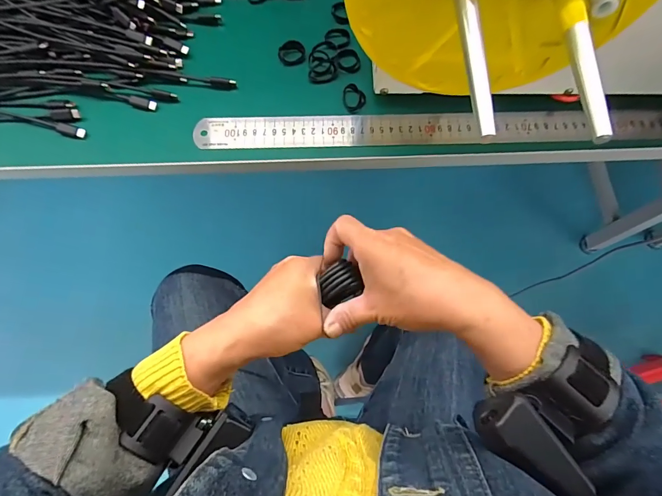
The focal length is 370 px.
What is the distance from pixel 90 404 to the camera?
22.2 centimetres

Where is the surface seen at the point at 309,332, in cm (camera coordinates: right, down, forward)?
(-1.6, 6.2, 26.9)

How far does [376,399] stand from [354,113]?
0.368 metres

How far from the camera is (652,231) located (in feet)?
3.666

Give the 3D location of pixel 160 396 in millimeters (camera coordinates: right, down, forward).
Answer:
(-112, 98, 243)

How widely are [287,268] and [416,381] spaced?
299mm

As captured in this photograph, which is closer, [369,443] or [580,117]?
[369,443]

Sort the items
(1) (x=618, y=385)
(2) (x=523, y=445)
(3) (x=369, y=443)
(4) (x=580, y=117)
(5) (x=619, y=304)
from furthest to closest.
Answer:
(5) (x=619, y=304)
(4) (x=580, y=117)
(3) (x=369, y=443)
(1) (x=618, y=385)
(2) (x=523, y=445)

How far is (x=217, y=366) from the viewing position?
250 mm

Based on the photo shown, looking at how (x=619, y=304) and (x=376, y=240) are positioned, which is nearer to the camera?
(x=376, y=240)

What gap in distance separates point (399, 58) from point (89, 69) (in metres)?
0.332

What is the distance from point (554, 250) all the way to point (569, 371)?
117.9cm

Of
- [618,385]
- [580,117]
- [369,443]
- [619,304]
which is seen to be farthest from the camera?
[619,304]

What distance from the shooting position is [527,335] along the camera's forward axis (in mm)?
229

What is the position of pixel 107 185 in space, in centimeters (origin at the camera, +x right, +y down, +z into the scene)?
(-90.4, -25.2, 148.7)

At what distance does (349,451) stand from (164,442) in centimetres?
12.3

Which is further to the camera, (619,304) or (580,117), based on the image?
(619,304)

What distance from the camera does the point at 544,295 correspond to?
126.2 cm

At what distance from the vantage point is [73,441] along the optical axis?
0.214 m

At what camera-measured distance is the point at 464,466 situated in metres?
0.207

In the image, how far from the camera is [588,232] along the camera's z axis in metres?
1.145

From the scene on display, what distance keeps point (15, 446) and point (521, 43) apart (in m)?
0.421

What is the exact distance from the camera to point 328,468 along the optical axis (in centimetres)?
23.1
